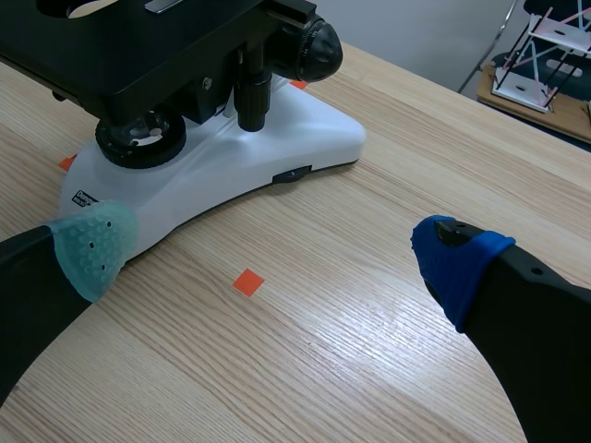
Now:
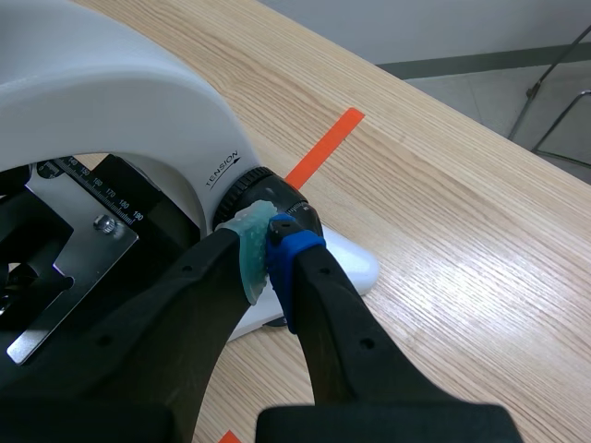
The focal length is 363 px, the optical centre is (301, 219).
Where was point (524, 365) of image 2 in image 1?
[481, 212]
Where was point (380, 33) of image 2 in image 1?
hidden
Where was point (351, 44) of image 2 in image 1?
hidden
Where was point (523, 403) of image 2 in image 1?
hidden
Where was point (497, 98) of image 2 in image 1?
hidden
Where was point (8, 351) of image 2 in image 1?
[145, 7]
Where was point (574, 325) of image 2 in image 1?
[507, 187]
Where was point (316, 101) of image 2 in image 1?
hidden
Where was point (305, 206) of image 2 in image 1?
[328, 29]
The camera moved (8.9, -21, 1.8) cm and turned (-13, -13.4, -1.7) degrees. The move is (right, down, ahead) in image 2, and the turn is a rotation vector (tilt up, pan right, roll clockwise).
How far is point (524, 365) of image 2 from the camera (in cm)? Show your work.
Match in image 1: (481, 212)
Lens distortion: small
With the camera's turn undone = (481, 212) rotated by (13, 13.4, 1.7) degrees = (614, 127)
Parallax in y = 127 − 365 = -238 px
Pixels from centre = 127 − 219 = -92 px
Depth = (focal length × move down − pixels from centre × move ahead) ÷ parallax = (363 × (-21) − (-92) × 1.8) ÷ (-238) = (-7623 − (-165.6)) ÷ (-238) = -7457.4 ÷ (-238) = 31.3 cm
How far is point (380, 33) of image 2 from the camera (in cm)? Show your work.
Match in image 1: hidden, so can't triangulate
Estimated depth ≈ 117.9 cm
